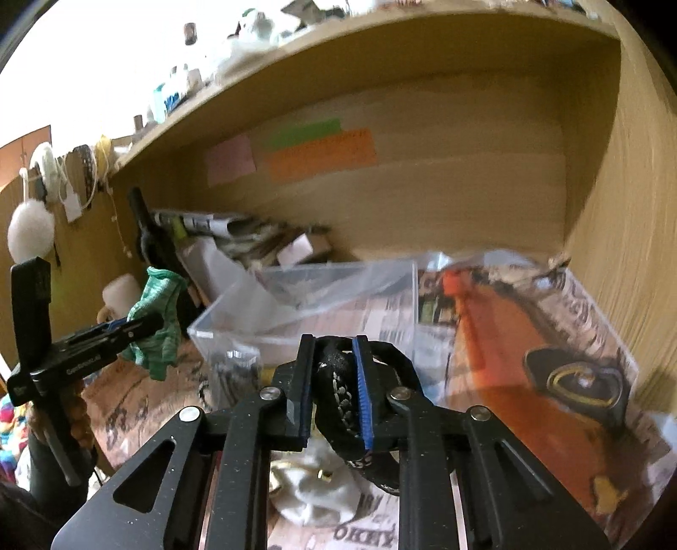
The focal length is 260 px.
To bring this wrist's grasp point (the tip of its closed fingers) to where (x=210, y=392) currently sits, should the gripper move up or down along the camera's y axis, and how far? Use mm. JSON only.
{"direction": "down", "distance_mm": 76}

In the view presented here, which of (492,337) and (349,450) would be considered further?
(492,337)

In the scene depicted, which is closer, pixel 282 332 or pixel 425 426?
pixel 425 426

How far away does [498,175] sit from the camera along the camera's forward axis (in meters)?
0.31

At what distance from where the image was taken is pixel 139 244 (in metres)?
0.36

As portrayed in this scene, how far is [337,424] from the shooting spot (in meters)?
0.09

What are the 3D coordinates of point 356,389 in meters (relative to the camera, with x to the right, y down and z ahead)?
(0.009, 0.041, 0.093)

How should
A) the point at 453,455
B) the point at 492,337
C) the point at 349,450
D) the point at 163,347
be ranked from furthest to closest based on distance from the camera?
1. the point at 492,337
2. the point at 163,347
3. the point at 349,450
4. the point at 453,455

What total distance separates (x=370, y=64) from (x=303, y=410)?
32.4 centimetres

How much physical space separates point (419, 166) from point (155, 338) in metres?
0.41

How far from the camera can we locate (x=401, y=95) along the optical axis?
0.31 m

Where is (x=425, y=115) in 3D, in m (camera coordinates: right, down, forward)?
(0.137, -0.245, 0.314)

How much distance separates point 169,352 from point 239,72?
10.96 inches

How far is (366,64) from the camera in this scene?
218 mm

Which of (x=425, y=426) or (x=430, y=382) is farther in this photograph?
(x=430, y=382)

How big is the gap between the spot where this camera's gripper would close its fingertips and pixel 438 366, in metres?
0.18

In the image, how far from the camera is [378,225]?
43.7 centimetres

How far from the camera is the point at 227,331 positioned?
1.119ft

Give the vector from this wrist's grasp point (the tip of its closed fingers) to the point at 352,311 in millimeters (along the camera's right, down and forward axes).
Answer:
(28, 9, 257)

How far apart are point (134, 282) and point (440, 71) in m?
0.61

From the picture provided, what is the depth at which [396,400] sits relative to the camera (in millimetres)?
74

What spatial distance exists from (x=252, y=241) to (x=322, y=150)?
0.644ft

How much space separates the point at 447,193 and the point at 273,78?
11.65 inches

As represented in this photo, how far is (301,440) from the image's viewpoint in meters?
0.06

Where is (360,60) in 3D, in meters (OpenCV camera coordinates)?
(0.030, -0.232, 0.201)

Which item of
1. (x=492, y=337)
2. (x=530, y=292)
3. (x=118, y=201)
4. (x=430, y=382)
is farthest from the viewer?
(x=118, y=201)

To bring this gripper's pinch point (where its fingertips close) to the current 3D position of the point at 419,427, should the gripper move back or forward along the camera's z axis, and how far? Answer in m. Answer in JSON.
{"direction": "back", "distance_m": 0.069}
